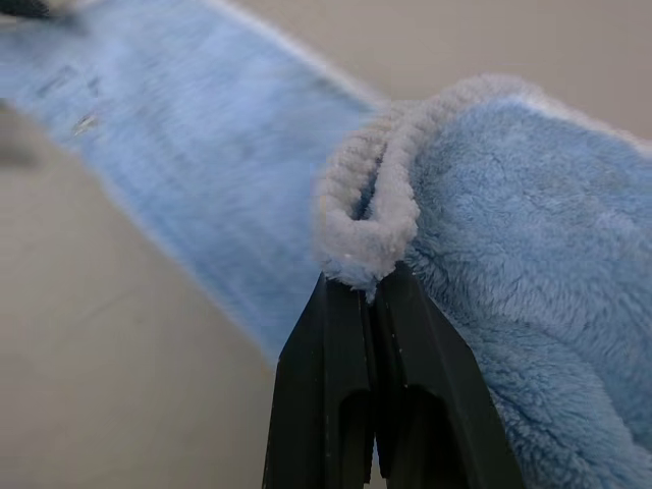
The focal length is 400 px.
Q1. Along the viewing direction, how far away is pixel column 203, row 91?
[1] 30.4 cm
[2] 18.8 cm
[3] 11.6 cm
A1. [2]

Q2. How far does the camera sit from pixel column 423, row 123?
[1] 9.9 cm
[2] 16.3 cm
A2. [1]

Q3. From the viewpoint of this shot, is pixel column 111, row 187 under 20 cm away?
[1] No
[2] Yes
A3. [2]

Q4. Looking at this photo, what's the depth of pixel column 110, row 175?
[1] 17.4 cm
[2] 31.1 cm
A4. [1]

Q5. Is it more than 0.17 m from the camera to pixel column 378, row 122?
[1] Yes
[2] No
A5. [2]

